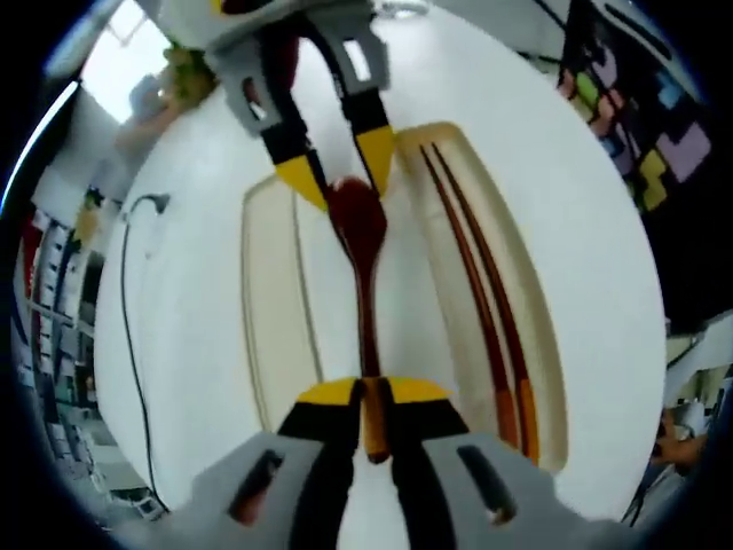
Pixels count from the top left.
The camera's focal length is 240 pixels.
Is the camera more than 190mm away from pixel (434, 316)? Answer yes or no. No.
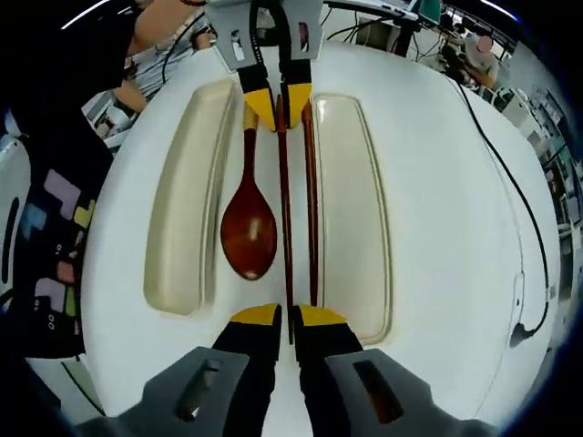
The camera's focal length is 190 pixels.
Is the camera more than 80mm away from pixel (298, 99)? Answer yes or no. Yes.
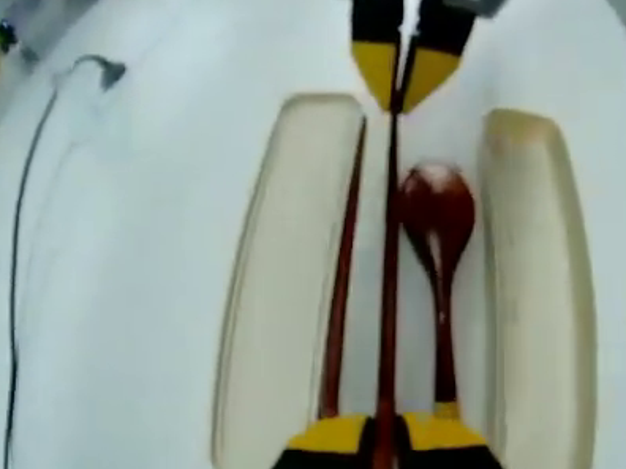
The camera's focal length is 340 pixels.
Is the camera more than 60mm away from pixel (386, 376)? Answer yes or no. Yes.
